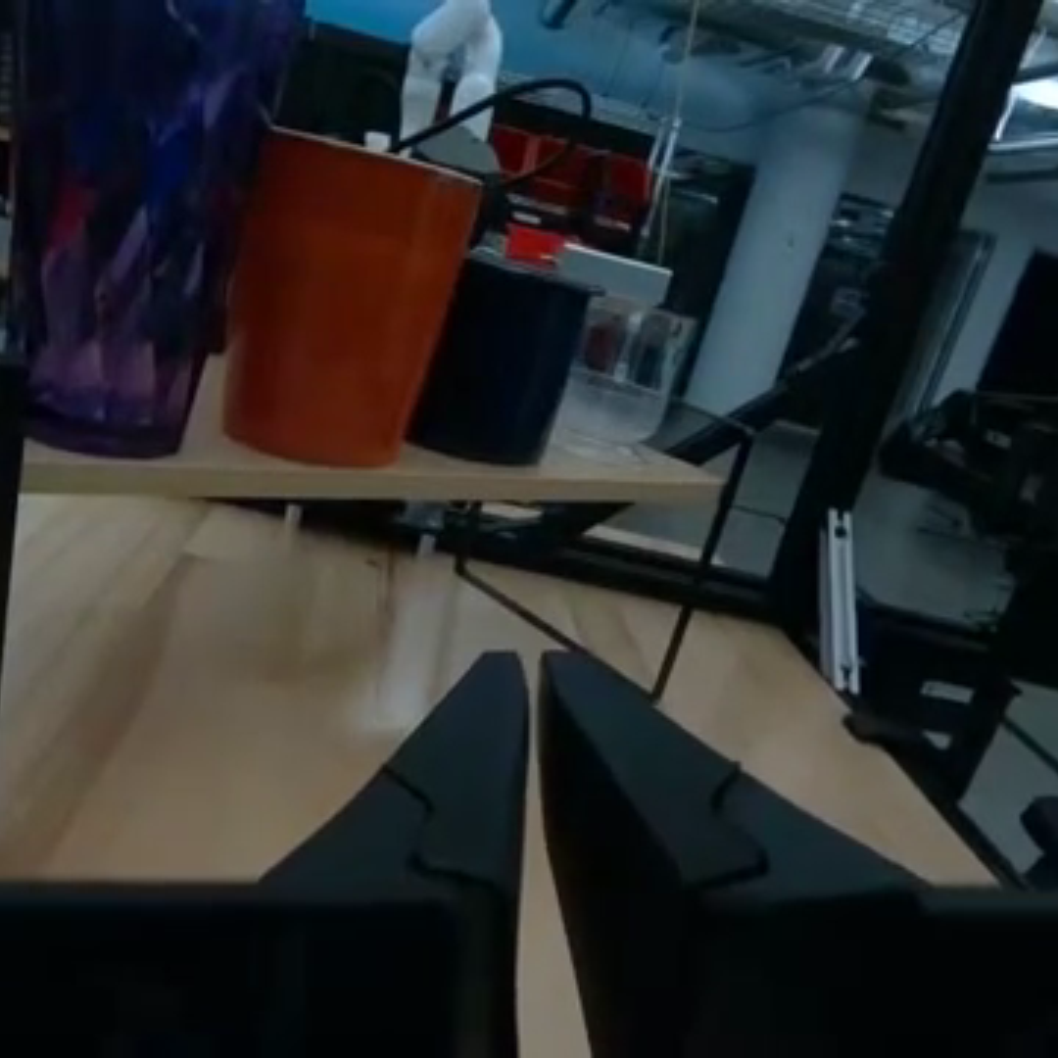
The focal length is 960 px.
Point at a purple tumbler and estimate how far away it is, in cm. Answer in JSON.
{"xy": [148, 77], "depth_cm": 27.9}
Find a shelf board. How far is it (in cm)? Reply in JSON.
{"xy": [216, 471], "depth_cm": 34.4}
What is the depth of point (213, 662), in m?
0.502
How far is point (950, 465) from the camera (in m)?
0.846
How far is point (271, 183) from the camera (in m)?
0.338
